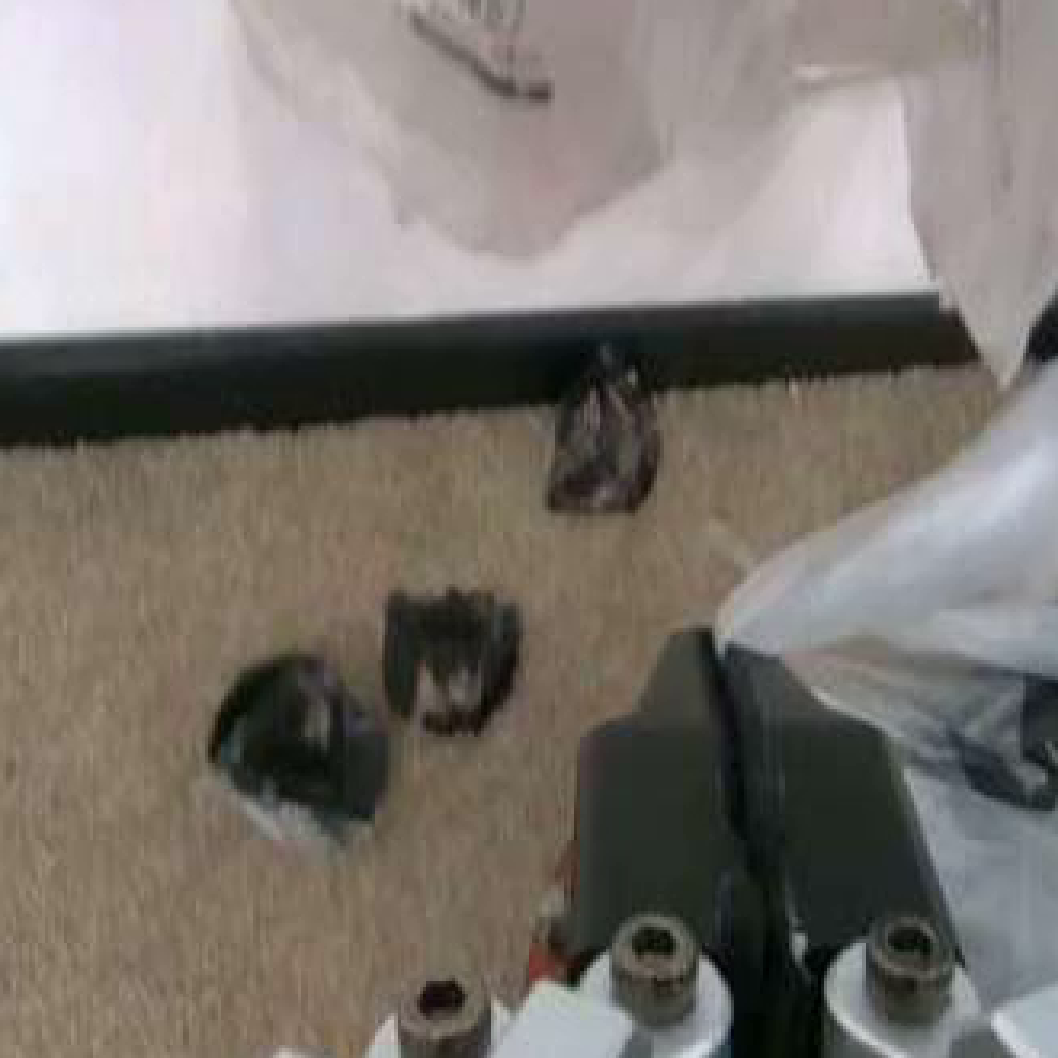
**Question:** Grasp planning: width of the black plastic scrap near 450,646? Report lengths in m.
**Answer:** 0.061

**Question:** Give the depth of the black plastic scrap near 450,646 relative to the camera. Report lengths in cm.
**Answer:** 48.9

